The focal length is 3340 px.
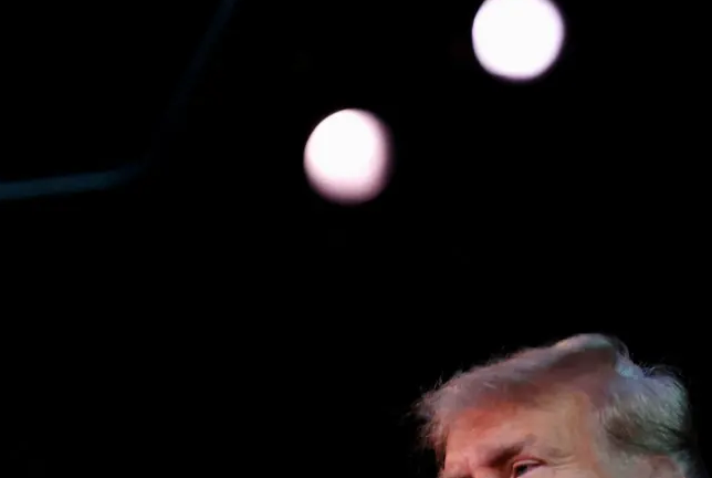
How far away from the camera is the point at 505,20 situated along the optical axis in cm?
889

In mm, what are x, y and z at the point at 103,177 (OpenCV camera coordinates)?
(-418, -102, 5530)

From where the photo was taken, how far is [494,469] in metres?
6.50

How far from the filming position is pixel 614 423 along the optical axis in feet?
21.5

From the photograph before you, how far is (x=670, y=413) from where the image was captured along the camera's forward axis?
6.79 metres

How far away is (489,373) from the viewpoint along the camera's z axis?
22.0 ft

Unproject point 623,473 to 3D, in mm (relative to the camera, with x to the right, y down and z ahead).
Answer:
(519, 455, 6494)

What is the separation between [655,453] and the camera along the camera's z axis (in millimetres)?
6636

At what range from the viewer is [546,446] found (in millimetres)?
6463

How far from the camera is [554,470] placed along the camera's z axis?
6.42 m

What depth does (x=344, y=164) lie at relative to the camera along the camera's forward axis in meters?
9.60
